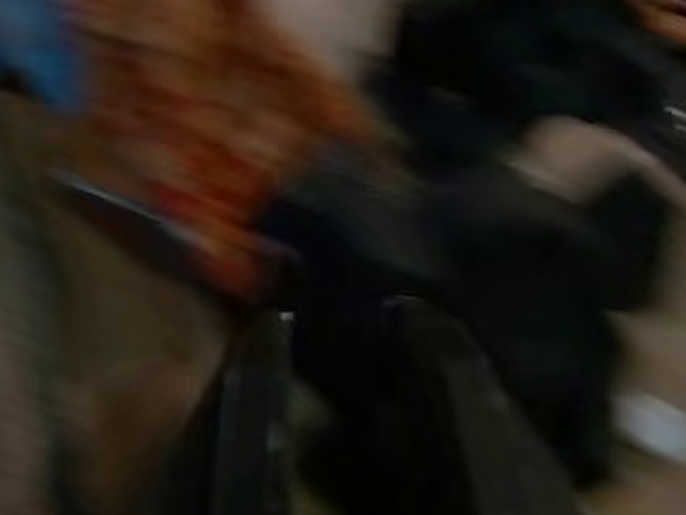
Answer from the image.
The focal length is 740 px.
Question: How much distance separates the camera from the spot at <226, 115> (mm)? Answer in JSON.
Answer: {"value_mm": 156}

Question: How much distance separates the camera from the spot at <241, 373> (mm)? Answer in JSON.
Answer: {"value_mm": 84}

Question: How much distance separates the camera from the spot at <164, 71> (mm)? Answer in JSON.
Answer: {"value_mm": 149}

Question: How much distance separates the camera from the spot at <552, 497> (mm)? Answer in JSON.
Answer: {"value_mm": 74}

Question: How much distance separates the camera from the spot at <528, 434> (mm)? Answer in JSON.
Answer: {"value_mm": 82}

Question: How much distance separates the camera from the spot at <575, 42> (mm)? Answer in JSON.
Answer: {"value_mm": 210}

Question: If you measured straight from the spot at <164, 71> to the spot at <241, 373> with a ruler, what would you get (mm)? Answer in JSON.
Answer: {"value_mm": 86}

